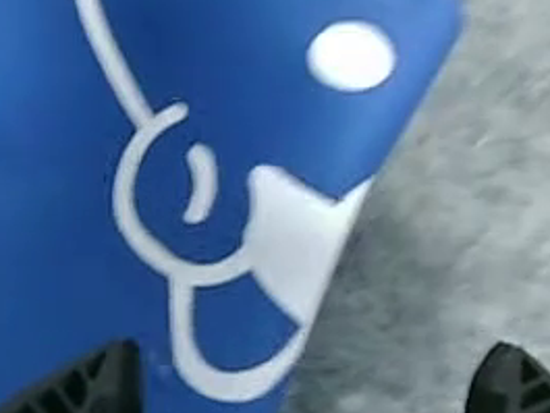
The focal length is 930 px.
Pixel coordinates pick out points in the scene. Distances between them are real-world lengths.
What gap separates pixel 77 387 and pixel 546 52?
0.318 feet

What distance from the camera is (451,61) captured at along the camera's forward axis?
0.540 feet

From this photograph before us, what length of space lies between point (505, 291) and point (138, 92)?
69 mm

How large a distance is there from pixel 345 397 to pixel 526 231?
0.131 ft

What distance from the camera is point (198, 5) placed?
158mm

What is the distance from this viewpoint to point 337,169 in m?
0.146

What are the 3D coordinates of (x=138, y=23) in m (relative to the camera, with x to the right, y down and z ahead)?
(-0.024, -0.032, 0.161)

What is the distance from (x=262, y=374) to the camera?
0.144 metres

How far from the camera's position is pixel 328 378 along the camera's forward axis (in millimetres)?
154

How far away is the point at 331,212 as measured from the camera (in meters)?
0.145

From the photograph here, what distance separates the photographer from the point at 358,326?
0.508ft

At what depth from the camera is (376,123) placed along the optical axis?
0.146 meters

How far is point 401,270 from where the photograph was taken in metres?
0.156

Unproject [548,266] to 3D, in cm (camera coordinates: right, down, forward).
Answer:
(4.4, 1.0, 15.1)

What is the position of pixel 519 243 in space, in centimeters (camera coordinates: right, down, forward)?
(4.0, 0.6, 15.3)
